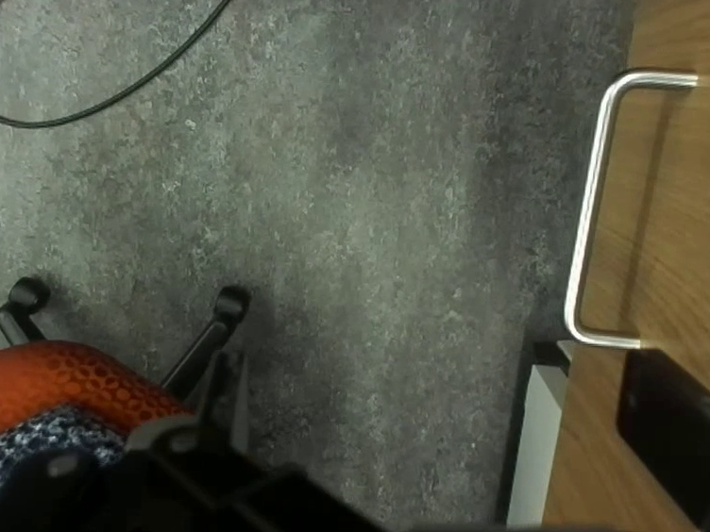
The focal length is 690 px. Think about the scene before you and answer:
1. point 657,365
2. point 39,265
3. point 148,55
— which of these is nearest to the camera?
point 657,365

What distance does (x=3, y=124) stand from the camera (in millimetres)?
1056

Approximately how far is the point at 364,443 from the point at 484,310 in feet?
0.98

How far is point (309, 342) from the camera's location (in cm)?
110.9

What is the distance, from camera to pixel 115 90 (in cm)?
102.9

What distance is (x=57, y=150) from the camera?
1.06 m

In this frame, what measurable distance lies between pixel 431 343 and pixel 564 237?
254 mm

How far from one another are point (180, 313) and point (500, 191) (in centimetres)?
53.4

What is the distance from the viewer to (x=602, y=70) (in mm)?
988

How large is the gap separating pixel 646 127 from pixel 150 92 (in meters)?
0.86

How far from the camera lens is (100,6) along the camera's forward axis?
1.00 m

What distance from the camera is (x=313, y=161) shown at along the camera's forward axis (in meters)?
1.03

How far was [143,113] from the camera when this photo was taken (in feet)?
3.39

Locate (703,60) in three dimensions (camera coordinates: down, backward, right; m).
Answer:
(-0.073, -0.262, 0.124)

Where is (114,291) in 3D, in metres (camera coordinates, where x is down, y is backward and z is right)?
(0.042, -1.105, -0.394)

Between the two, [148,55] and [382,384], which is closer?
[148,55]

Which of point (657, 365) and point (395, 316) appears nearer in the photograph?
point (657, 365)
